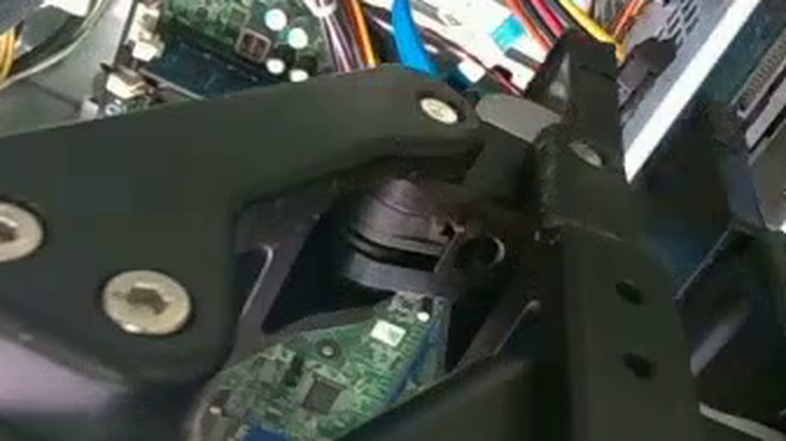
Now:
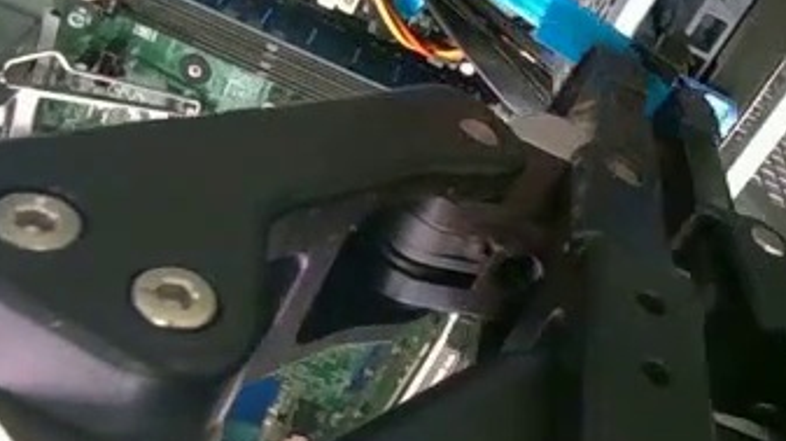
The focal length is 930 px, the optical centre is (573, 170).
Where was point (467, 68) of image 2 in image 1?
hidden
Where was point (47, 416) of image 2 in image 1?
on the gripper
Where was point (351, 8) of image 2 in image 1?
hidden
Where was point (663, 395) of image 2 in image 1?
on the gripper
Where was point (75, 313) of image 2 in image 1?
on the gripper
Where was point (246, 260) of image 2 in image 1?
on the gripper
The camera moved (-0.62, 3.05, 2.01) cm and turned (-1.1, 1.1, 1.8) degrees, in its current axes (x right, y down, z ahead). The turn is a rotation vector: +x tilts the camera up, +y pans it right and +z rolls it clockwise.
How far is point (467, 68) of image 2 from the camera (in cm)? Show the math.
Same point in image 1: hidden, so can't triangulate
Depth by eye ≈ 33.5 cm
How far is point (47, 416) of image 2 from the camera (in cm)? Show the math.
Same point in image 1: it moves with the camera, so can't triangulate
Depth by eye ≈ 6.5 cm
